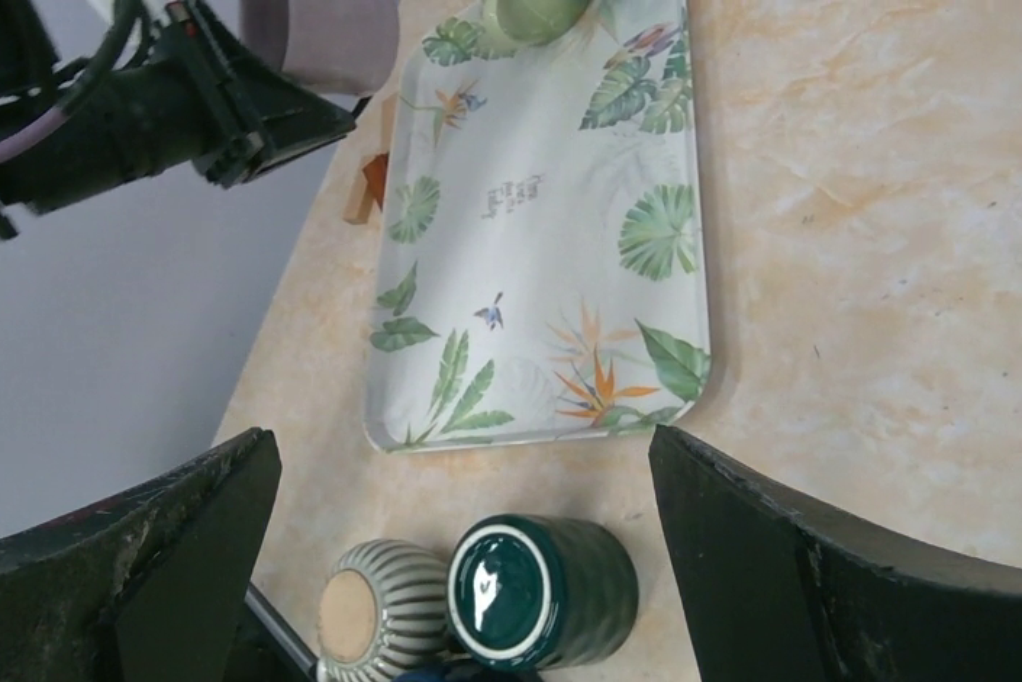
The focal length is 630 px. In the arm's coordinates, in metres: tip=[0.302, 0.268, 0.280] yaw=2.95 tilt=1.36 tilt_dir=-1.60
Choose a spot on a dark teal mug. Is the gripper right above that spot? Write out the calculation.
Dark teal mug: at (541, 598)
Where the gripper would land: (767, 553)
Offset right in the picture ≈ -0.094 m
Offset up in the picture ≈ -0.022 m
Picture right, in the arm's axes = (cos(yaw), sin(yaw)) = (cos(2.95), sin(2.95)) = (-0.982, 0.190)
Picture up, in the arm's axes = (-sin(yaw), cos(yaw)) = (-0.190, -0.982)
Move = offset right · picture right + offset up · picture up = -0.094 · (-0.982, 0.190) + (-0.022) · (-0.190, -0.982) = (0.096, 0.004) m
New position = tip + move = (0.302, 0.268) + (0.096, 0.004) = (0.398, 0.272) m
Distance to move = √(0.096² + 0.004²) = 0.096 m
Lined up (within 0.02 m)? 0.096 ≥ 0.02, so no
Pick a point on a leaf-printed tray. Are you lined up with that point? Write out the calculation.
Leaf-printed tray: at (541, 334)
Where the gripper would land: (767, 553)
Offset right in the picture ≈ -0.129 m
Offset up in the picture ≈ 0.167 m
Picture right, in the arm's axes = (cos(yaw), sin(yaw)) = (cos(2.95), sin(2.95)) = (-0.982, 0.190)
Picture up, in the arm's axes = (-sin(yaw), cos(yaw)) = (-0.190, -0.982)
Move = offset right · picture right + offset up · picture up = -0.129 · (-0.982, 0.190) + 0.167 · (-0.190, -0.982) = (0.095, -0.189) m
New position = tip + move = (0.302, 0.268) + (0.095, -0.189) = (0.397, 0.079) m
Distance to move = √(0.095² + (-0.189)²) = 0.212 m
Lined up (within 0.02 m)? 0.212 ≥ 0.02, so no
